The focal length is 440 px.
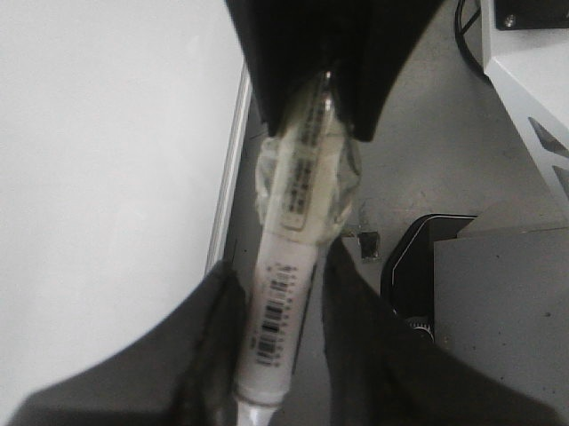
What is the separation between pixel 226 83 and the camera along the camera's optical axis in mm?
450

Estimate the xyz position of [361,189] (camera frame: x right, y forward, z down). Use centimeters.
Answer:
(18.2, 104.6, -1.3)

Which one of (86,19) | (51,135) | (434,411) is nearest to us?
(434,411)

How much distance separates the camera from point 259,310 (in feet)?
0.36

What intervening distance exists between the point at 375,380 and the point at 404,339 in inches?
0.61

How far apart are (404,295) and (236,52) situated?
614 mm

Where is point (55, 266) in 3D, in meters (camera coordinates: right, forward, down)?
(-0.160, 0.309, 0.050)

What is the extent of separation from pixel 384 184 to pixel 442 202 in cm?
13.5

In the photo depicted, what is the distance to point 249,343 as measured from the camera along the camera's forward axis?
10.9 cm

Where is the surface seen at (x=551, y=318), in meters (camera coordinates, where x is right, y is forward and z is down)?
(0.302, 0.501, 0.140)

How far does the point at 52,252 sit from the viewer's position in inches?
12.12

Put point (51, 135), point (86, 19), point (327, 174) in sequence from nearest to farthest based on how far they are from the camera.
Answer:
point (327, 174) → point (51, 135) → point (86, 19)

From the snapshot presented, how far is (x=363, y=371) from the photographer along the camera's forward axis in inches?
2.87

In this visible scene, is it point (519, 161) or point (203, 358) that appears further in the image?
point (519, 161)

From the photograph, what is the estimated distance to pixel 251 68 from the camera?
0.11 metres

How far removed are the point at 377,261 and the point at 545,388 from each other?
50.8 centimetres

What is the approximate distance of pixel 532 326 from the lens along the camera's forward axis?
0.53 m

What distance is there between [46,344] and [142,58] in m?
0.23

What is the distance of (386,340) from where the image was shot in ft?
0.26

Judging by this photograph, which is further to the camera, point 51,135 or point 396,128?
point 396,128

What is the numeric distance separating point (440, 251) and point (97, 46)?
67.0 cm

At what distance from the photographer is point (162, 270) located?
376 millimetres
